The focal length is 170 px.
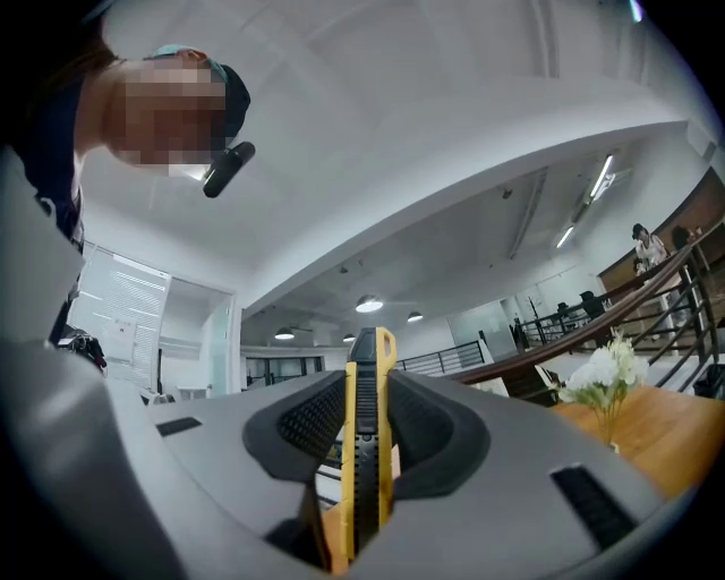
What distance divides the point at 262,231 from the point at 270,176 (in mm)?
1104

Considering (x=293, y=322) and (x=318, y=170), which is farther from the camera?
(x=293, y=322)

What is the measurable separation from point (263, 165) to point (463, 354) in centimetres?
820.3

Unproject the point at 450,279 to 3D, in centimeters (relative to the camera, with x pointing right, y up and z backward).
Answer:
(327.9, 35.4, -615.4)

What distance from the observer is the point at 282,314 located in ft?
17.565

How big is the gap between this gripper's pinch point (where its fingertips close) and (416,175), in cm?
160.5

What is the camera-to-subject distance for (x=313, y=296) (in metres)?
5.165

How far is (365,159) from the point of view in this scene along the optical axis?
1759 mm

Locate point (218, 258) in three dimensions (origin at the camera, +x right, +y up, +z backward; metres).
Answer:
(-2.354, 0.476, -2.240)

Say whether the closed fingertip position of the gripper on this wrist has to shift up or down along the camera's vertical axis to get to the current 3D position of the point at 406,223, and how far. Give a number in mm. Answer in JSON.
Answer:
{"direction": "up", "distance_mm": 596}

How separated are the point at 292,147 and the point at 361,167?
43.35 inches

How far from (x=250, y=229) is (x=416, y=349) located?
6998 mm

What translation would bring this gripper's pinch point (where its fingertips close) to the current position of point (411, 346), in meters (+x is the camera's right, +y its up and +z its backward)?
(2.020, -2.411, -6.864)

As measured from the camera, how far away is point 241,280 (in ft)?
7.930

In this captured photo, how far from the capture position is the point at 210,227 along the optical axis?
2.283m

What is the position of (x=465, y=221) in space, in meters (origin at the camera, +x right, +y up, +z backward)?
(2.294, 1.534, -3.447)

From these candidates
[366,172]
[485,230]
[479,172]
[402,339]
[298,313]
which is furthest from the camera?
[402,339]

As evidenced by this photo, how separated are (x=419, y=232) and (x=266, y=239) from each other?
305.9 cm

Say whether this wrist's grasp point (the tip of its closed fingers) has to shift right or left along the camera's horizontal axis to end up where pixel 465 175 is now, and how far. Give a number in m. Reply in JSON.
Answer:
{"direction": "right", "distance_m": 0.740}

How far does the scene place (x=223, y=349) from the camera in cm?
190.2

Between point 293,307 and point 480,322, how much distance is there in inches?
286.21

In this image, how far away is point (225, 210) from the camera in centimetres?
230.2

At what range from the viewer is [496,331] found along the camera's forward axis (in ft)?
19.425

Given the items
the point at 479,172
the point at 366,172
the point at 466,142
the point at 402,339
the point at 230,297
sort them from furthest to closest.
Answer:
1. the point at 402,339
2. the point at 230,297
3. the point at 366,172
4. the point at 466,142
5. the point at 479,172

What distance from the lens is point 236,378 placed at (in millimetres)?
1767

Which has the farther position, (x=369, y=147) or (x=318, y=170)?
(x=318, y=170)

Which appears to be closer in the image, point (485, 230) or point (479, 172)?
point (479, 172)
